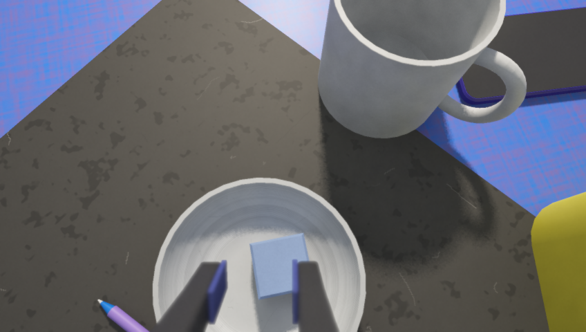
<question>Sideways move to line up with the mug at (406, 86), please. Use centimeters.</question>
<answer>Right: 7.1 cm</answer>
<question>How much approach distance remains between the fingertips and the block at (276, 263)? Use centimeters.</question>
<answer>10.6 cm</answer>
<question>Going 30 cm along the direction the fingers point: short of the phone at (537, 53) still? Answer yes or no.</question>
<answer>No</answer>
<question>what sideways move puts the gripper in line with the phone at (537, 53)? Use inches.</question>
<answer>Right: 7.7 in</answer>
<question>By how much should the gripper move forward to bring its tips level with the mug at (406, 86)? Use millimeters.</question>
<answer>107 mm</answer>
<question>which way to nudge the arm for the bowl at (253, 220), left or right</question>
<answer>Left</answer>
